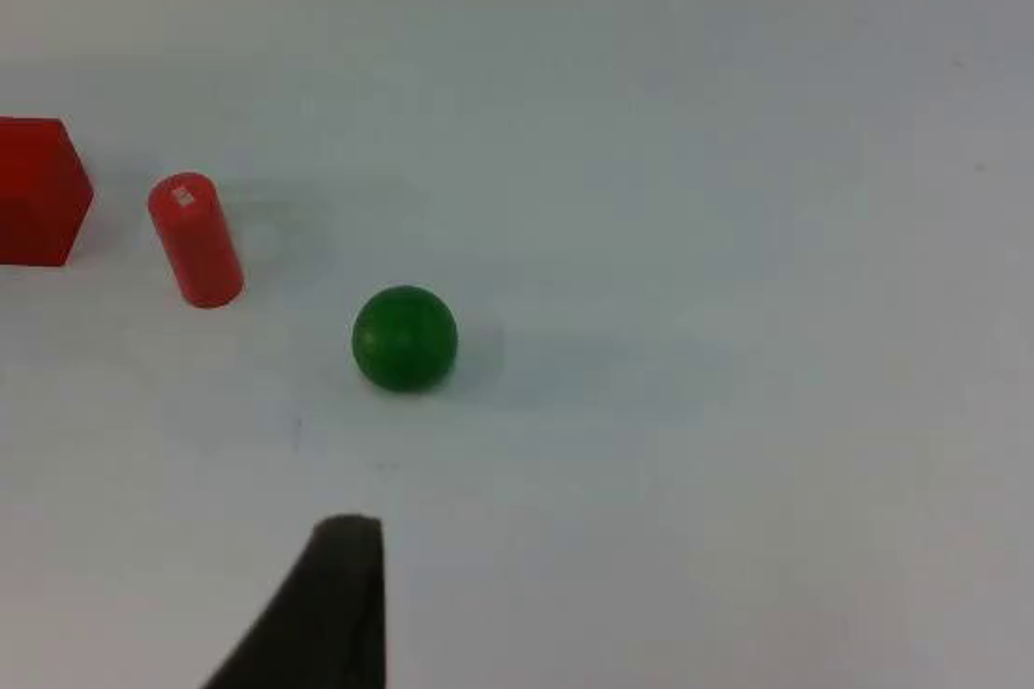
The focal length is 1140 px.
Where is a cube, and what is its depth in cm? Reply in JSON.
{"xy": [10, 190], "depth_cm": 50.1}
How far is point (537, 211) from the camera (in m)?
0.541
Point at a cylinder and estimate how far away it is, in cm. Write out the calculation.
Position in the image: (196, 241)
Edge pixels: (163, 253), (230, 228)
Span in pixels = sqrt((230 - 163)^2 + (253 - 228)^2) = 72 px
Physical span ≈ 3.0 cm
Depth = focal length * physical span / span in pixels = 1140 * 3.0 / 72 = 47.5 cm
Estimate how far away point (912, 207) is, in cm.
52.6
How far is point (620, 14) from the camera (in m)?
0.635
